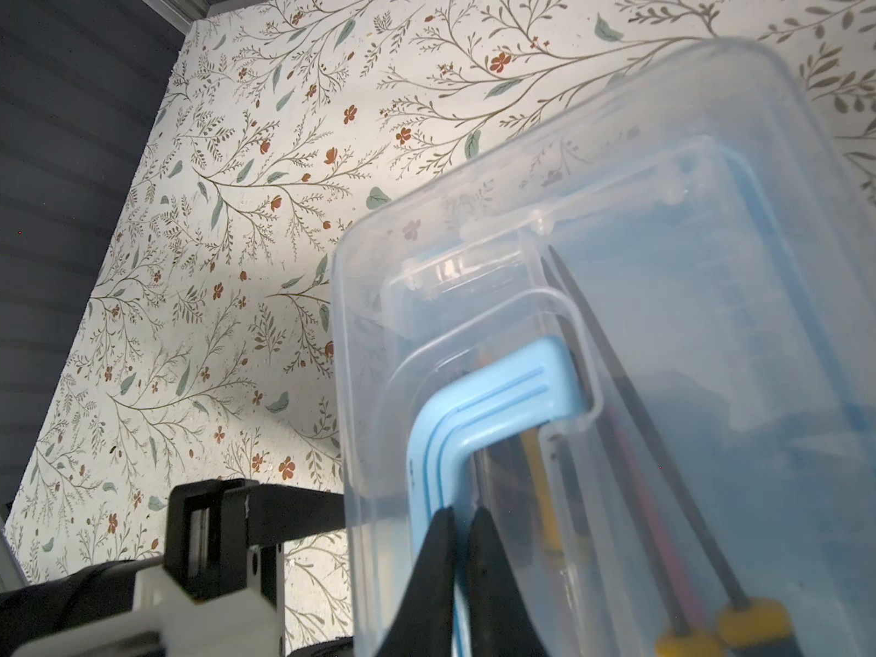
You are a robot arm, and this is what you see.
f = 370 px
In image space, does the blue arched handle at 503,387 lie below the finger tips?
no
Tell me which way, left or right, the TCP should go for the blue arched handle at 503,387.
right
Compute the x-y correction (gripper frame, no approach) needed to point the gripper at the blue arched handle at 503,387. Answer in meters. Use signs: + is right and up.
(0.011, 0.030)
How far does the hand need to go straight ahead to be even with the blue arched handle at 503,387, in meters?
0.017
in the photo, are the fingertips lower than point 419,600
no
